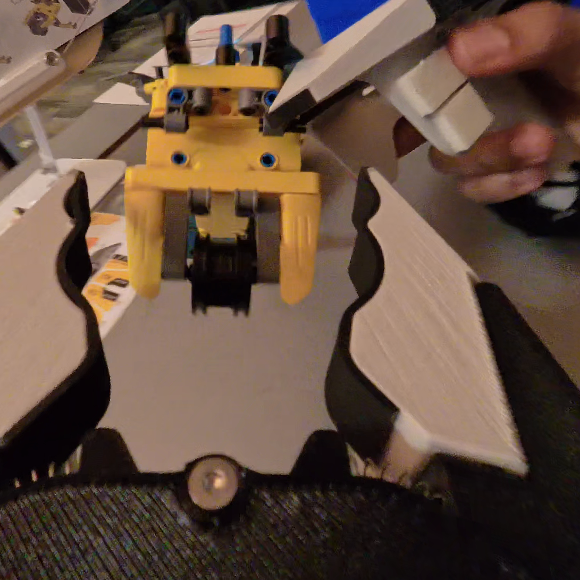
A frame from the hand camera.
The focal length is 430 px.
1. What's the camera's distance to the point at 303,275? In inches, please. A rough figure will do. Write numbers in words.
Six inches
2. Does the point at 345,391 lie farther from the camera than the point at 188,91?
No
3. Report the depth value at the point at 62,380. In inches, please. A rough figure will do. Write numbers in words.
Three inches
4. Work out how far the point at 99,9 is from the camera's viewpoint. In inches, please. A rough figure will do. Write numbers in words.
Thirteen inches
